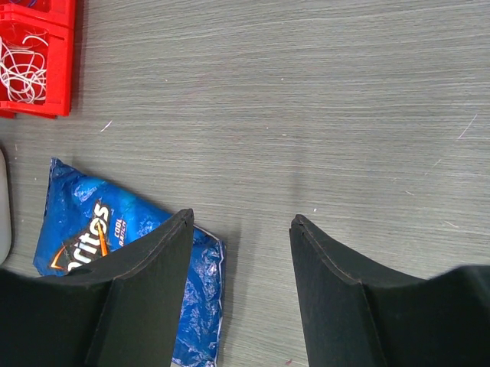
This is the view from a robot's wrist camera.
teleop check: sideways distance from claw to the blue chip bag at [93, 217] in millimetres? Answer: It comes to 202 millimeters left.
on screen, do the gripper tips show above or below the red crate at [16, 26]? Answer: The gripper tips appear below the red crate at [16, 26] in the photo.
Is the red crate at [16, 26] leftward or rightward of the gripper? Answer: Left, I think.
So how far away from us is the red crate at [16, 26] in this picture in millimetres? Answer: I'd estimate 392 millimeters.
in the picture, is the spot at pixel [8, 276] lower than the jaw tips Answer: Yes.
